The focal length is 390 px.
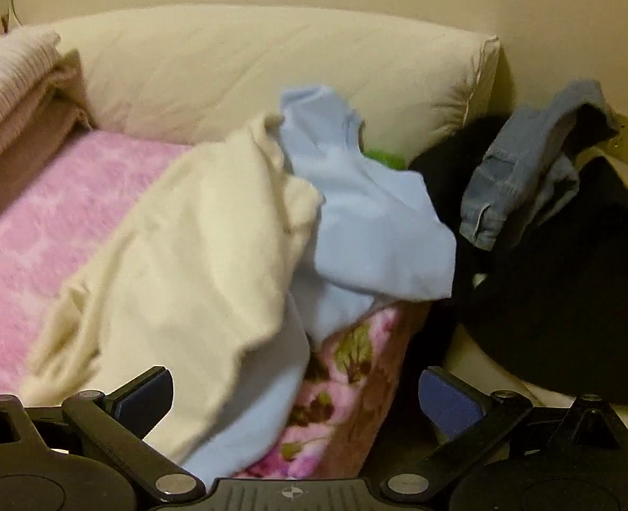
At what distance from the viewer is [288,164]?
50.8 cm

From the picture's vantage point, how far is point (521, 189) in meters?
0.355

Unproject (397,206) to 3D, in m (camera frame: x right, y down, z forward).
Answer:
(0.095, -0.056, 0.443)

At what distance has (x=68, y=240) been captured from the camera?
0.578 metres

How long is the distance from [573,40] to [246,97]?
21.93 inches

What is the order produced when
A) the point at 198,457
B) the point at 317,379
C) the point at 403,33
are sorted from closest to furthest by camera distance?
the point at 198,457 → the point at 317,379 → the point at 403,33

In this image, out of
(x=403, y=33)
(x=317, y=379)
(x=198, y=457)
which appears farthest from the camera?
(x=403, y=33)

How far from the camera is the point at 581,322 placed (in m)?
0.366

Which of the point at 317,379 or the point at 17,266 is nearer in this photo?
the point at 317,379

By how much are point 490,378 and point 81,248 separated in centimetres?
66.9

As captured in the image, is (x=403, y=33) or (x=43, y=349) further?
(x=403, y=33)

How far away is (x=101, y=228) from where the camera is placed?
1.958 feet

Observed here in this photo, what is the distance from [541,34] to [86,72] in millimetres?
904

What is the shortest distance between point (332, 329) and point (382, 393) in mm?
174

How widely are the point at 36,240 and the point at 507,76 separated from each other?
85.5 cm

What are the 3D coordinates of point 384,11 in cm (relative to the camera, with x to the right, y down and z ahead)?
(12.2, -40.7, 56.5)

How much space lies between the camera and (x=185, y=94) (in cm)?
65.0

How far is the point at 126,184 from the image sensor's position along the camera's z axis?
0.671 meters

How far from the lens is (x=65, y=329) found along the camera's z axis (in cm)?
40.7

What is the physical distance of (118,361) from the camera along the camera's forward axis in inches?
15.06

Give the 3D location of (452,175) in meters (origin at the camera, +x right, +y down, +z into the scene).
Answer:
(0.177, -0.103, 0.476)

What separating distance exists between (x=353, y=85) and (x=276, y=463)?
0.500 m
